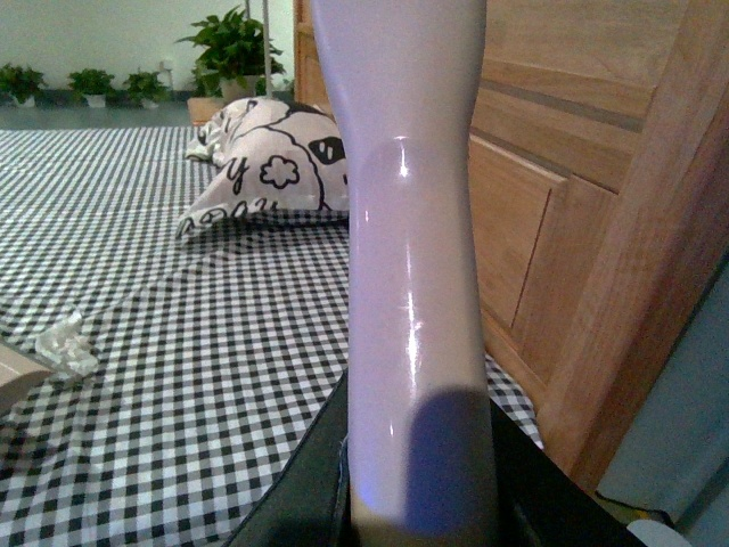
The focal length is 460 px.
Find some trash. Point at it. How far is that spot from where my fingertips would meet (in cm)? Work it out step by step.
Where the fingertips would meet: pixel (400, 380), depth: about 10.0 cm
Trash: pixel (63, 342), depth: about 51.2 cm
Ahead = object depth - fingertip depth = 51.2 - 10.0 = 41.2 cm
Right of the fingertips: about -35.2 cm
Down from the fingertips: about 5.0 cm
Total distance = sqrt(ahead^2 + right^2 + down^2) = sqrt(41.2^2 + (-35.2)^2 + 5.0^2) = 54.4 cm
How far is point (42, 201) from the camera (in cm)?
88.2
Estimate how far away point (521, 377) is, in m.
0.539
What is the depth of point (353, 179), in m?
0.089
